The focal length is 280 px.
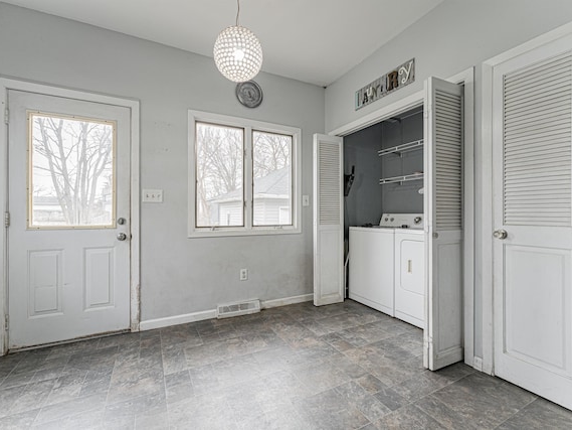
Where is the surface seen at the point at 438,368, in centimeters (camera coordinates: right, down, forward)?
(109, 109, 198)

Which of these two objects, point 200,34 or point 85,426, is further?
point 200,34

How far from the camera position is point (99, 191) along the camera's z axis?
254 centimetres

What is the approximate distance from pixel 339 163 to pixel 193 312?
97.3 inches

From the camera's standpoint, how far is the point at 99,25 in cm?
251

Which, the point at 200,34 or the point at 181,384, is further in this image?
the point at 200,34

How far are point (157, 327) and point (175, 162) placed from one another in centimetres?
168

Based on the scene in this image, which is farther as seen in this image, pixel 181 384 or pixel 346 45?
pixel 346 45

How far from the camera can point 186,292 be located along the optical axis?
9.54ft

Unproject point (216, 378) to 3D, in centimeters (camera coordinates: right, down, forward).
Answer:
(-48, 112, 188)

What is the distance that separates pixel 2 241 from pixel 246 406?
91.3 inches

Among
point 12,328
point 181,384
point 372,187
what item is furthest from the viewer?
point 372,187

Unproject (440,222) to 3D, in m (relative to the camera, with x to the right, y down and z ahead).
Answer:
(1.13, 0.05, 2.02)

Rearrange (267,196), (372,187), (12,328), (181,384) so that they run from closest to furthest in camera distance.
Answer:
(181,384), (12,328), (267,196), (372,187)

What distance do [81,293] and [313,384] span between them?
7.09 feet

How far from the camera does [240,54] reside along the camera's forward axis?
5.79 ft

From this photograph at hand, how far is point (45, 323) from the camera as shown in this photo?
2347 millimetres

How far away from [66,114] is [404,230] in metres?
3.37

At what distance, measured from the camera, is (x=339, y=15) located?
2425mm

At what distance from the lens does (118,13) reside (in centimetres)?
236

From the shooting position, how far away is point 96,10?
91.5 inches

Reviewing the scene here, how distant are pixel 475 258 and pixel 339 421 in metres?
1.47

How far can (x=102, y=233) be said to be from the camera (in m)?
2.54
